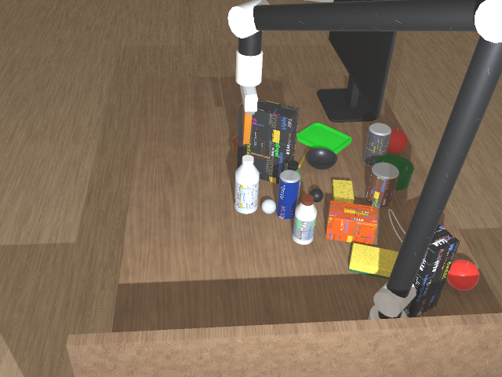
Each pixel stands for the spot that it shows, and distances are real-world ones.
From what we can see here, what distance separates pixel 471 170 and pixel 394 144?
1378 millimetres

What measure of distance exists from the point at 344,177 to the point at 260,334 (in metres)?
0.880

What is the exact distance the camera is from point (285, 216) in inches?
58.71

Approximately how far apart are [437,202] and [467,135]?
0.470 ft

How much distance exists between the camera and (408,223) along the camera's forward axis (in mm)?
1512

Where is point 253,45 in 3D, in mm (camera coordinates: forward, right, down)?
(1122, 5, -287)

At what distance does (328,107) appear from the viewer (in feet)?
6.427

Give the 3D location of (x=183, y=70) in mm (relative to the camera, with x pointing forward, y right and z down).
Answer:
(3677, -440, -775)

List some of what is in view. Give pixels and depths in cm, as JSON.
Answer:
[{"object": "can", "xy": [382, 184], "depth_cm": 150.2}]

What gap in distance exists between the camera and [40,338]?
6.582ft

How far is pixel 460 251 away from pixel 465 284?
16.0 cm

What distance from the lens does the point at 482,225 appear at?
2.576m

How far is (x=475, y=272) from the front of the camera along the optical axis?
4.249ft

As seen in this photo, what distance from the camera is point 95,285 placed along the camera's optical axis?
2.211 metres

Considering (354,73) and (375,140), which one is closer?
(375,140)

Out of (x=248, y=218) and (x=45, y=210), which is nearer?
(x=248, y=218)

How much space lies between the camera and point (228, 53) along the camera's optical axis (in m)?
3.906

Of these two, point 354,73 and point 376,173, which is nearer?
point 376,173
